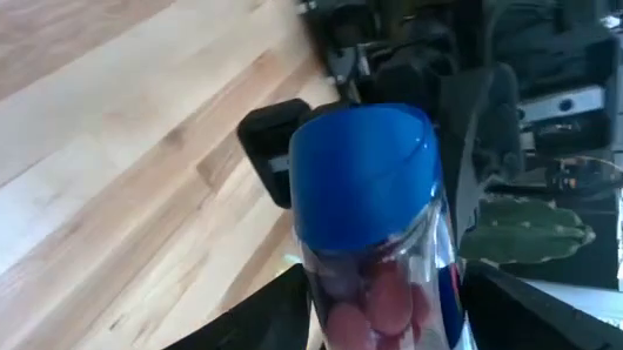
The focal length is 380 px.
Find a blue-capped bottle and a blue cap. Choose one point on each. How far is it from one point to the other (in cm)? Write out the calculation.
Blue-capped bottle: at (368, 197), depth: about 8.6 cm
Blue cap: at (363, 150), depth: about 8.8 cm
Gap across the image: about 1.1 cm
Depth gap = 8.8 - 8.6 = 0.2 cm
Distance = sqrt(gap across the image^2 + depth gap^2) = sqrt(1.1^2 + 0.2^2) = 1.1 cm
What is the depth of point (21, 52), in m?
0.265
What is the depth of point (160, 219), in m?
0.365
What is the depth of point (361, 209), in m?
0.086
